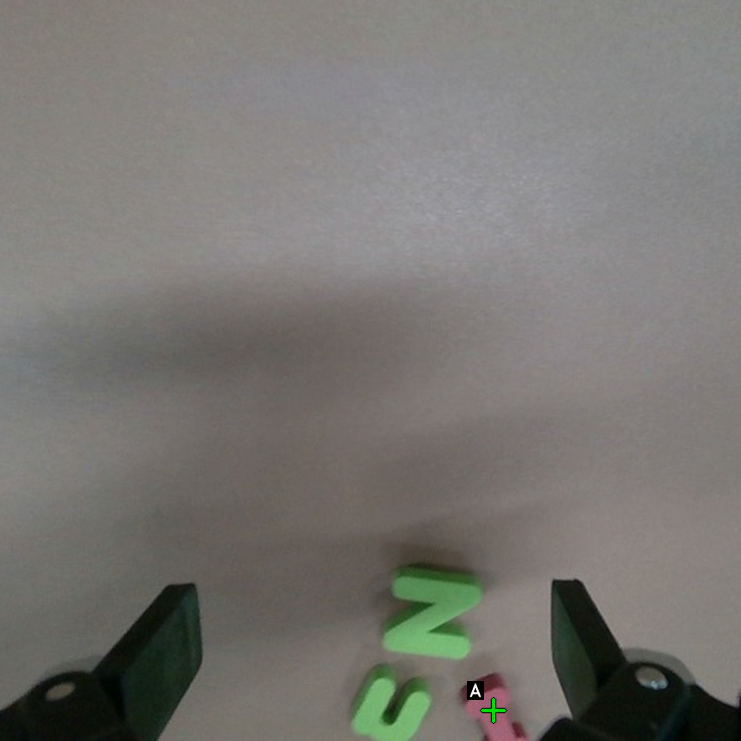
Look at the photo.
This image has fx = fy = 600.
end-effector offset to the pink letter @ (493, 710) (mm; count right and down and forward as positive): [+40, +72, +48]
